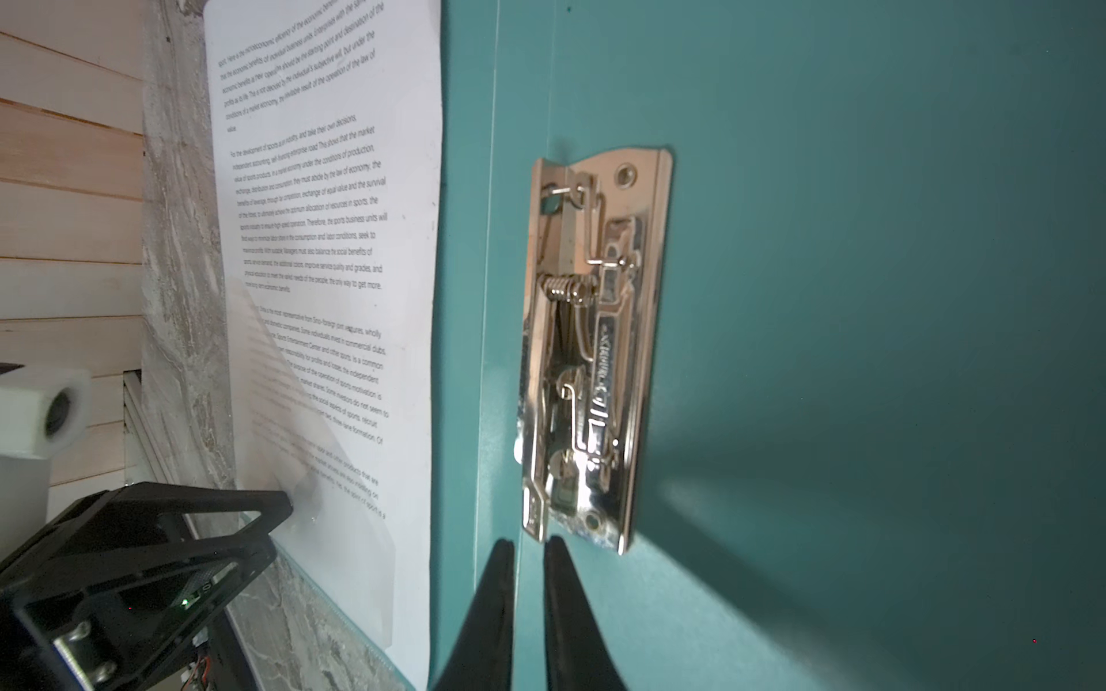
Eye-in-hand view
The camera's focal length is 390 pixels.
What is the true length of the metal clip, not its size in pixels?
Options: 3.8 inches | 6.9 inches

3.8 inches

Jaw opening for the metal clip?
Options: 1.4 inches | 2.2 inches | 3.5 inches

1.4 inches

The metal clip @ [597, 238] is how far from the page @ [324, 78]?
Options: 6.1 inches | 2.9 inches

6.1 inches

